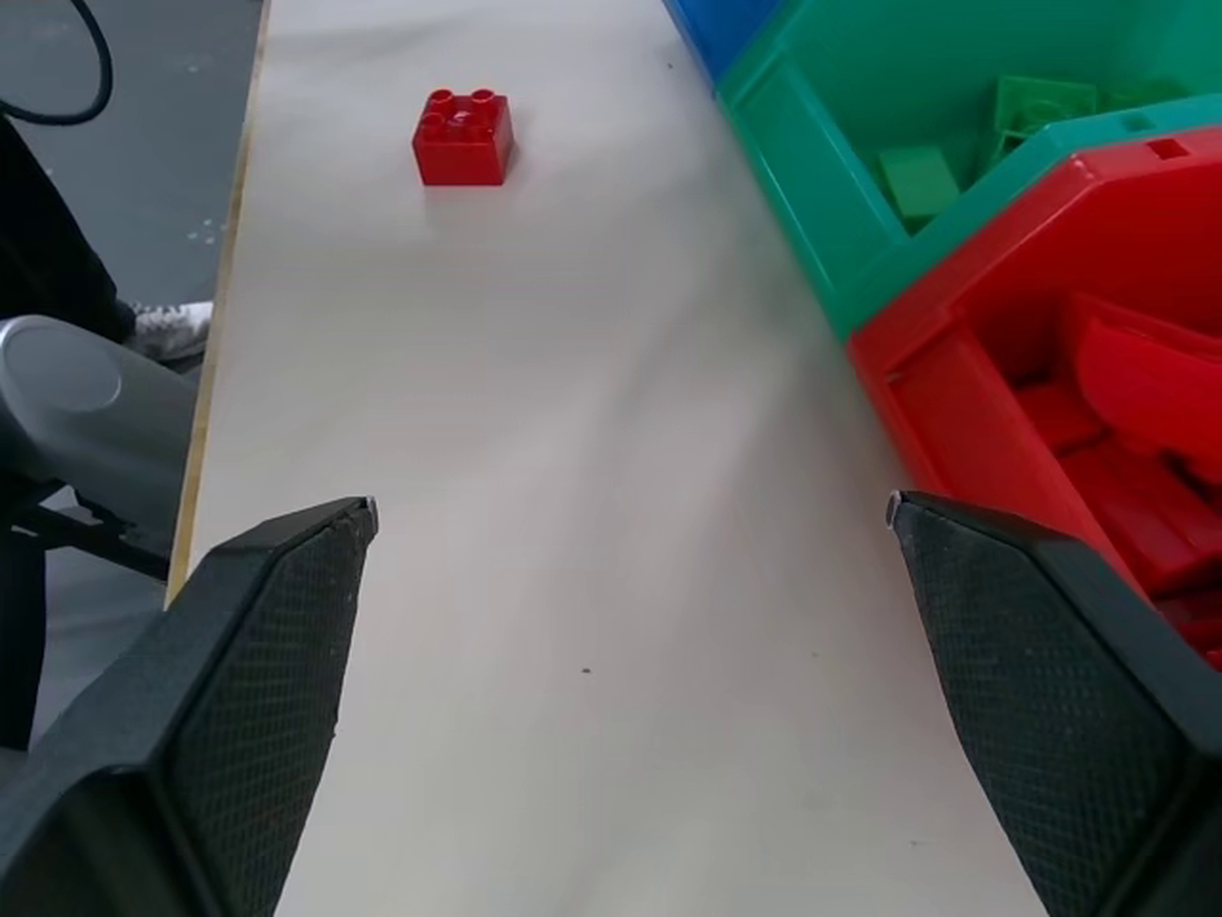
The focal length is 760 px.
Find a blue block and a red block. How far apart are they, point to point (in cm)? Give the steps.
Blue block: pixel (715, 27), depth: about 27.4 cm
Red block: pixel (464, 132), depth: about 27.6 cm
Difference in the image plane: about 9.9 cm
Depth difference = 27.6 - 27.4 = 0.2 cm
Straight-line distance = sqrt(difference in the image plane^2 + depth difference^2) = sqrt(9.9^2 + 0.2^2) = 9.9 cm
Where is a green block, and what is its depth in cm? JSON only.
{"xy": [919, 180], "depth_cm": 22.7}
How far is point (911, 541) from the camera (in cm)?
9.6
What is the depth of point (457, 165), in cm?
28.2
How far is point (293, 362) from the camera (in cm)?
24.3
